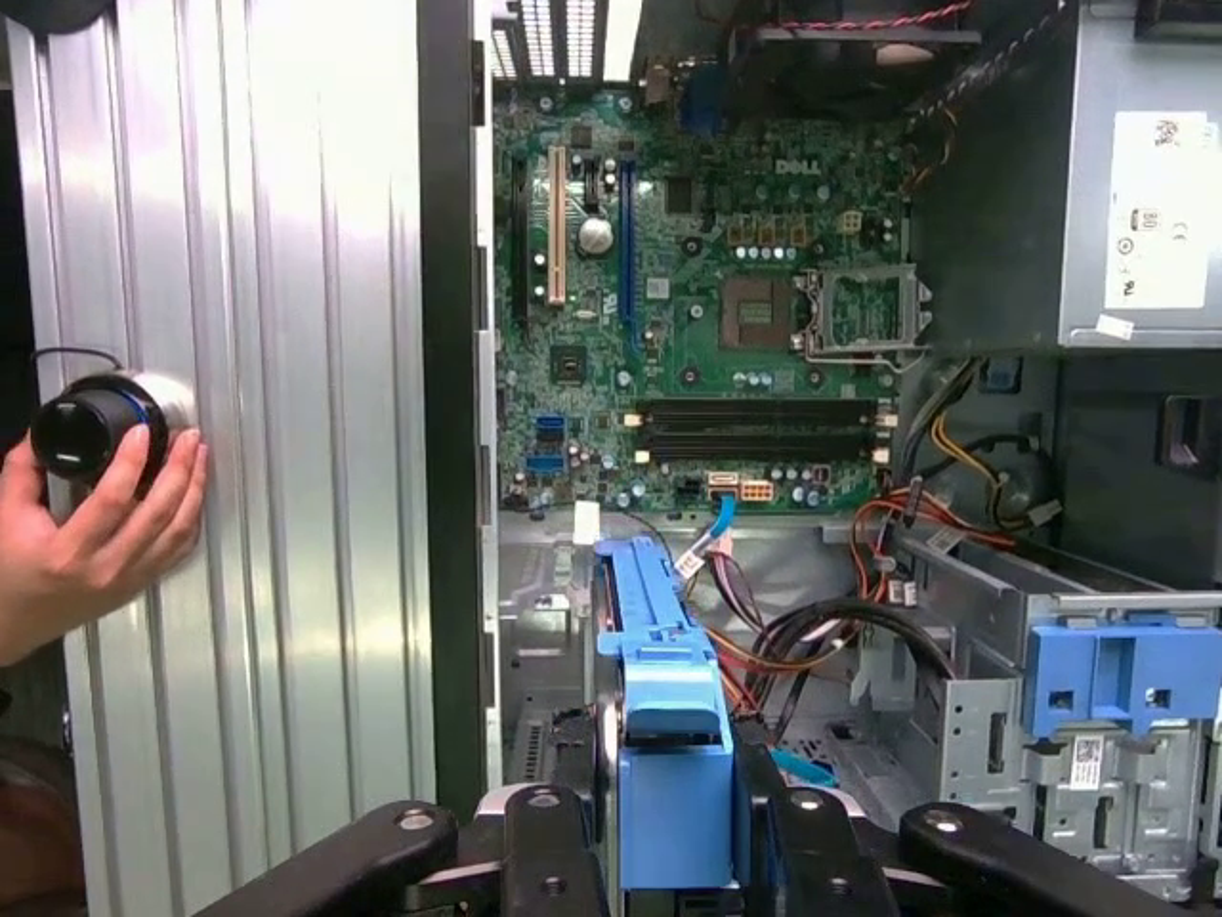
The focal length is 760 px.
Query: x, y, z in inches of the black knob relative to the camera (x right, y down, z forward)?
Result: (-11.3, -0.8, 15.9)
